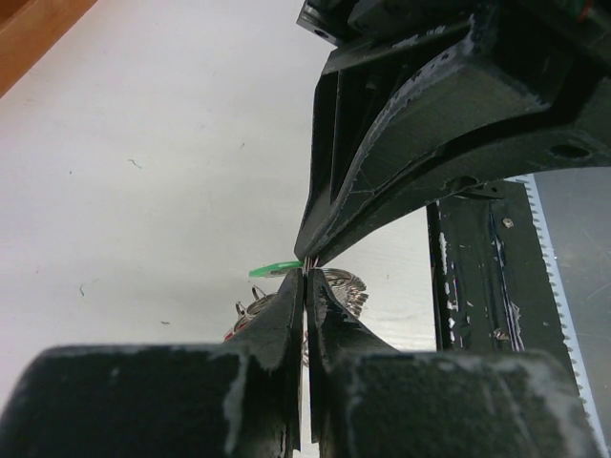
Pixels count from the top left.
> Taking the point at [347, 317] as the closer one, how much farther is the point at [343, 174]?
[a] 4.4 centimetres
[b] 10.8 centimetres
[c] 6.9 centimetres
[a]
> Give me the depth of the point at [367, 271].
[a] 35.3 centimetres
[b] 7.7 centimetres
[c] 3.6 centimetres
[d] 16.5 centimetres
[a]
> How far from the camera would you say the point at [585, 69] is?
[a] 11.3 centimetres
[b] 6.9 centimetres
[b]
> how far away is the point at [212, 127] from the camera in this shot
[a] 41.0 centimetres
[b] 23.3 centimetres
[a]
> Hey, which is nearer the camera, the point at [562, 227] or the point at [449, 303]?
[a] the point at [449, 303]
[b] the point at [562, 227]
[a]
